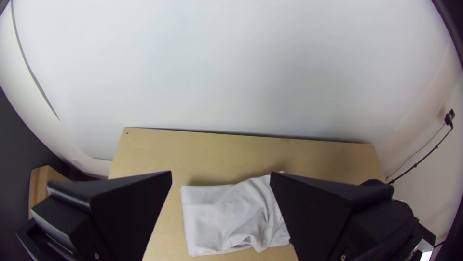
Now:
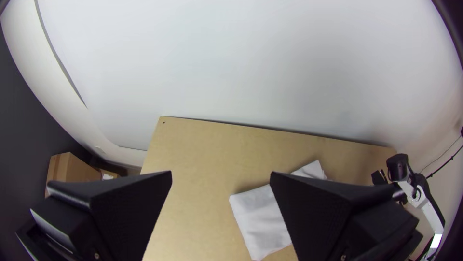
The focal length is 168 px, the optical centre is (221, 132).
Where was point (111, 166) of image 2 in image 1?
[89, 178]
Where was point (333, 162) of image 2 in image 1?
[301, 163]
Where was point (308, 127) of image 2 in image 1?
[272, 130]
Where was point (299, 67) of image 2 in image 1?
[252, 70]
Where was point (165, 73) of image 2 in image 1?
[124, 85]
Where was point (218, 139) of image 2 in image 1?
[178, 148]
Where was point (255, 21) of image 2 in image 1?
[201, 27]
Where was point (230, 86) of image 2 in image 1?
[185, 94]
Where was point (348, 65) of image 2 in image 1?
[307, 63]
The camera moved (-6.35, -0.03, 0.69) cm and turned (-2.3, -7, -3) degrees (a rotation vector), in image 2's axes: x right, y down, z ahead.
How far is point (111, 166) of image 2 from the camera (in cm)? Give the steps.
Same point in image 1: (89, 178)
Lens distortion: too large to triangulate
Depth ≈ 125.9 cm
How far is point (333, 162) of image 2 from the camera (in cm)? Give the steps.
Same point in image 1: (301, 163)
Lens distortion: too large to triangulate
Depth ≈ 49.5 cm
